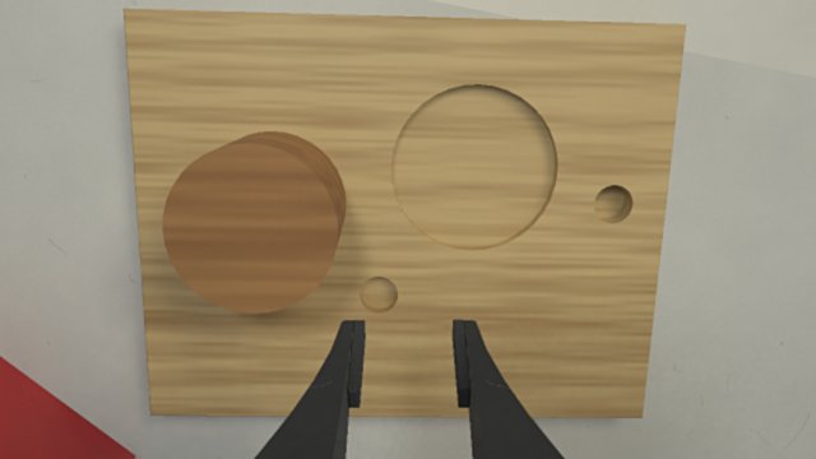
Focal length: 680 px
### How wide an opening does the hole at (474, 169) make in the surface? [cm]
4.7

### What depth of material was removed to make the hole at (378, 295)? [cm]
0.4

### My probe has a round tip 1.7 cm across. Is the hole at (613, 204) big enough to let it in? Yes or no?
No

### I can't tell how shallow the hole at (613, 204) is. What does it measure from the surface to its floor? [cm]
0.7

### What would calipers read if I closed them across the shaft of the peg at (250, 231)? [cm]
4.1

